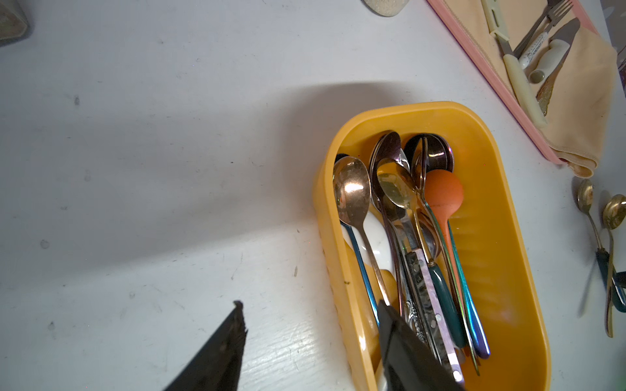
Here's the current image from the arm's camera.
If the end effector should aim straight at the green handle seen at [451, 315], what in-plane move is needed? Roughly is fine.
right: 13 centimeters; down: 10 centimeters
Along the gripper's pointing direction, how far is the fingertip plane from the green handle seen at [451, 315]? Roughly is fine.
7 centimeters
